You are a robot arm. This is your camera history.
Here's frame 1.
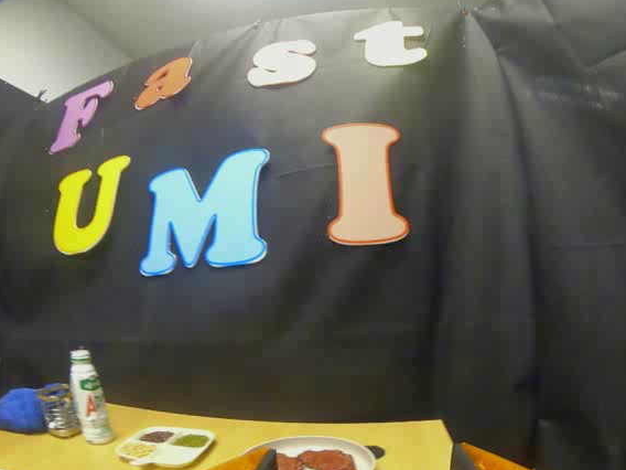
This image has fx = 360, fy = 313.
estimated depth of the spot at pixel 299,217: 757 millimeters
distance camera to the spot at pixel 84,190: 954 millimeters
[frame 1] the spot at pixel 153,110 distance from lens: 975 millimeters
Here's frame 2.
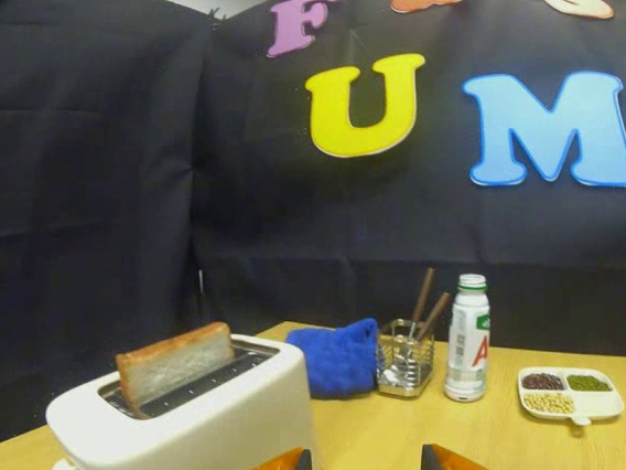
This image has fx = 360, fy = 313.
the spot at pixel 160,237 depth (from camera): 1020 millimeters
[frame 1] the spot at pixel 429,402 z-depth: 617 millimeters
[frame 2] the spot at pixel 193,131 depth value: 1109 millimeters
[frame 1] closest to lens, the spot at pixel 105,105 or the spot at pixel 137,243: The spot at pixel 137,243
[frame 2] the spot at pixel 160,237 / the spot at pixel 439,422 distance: 929 millimeters
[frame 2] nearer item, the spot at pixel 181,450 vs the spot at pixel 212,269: The spot at pixel 181,450
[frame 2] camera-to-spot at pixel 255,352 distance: 303 millimeters
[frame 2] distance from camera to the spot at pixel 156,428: 170 millimeters
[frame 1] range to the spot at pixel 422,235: 695 millimeters
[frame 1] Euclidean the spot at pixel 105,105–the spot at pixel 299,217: 945 millimeters
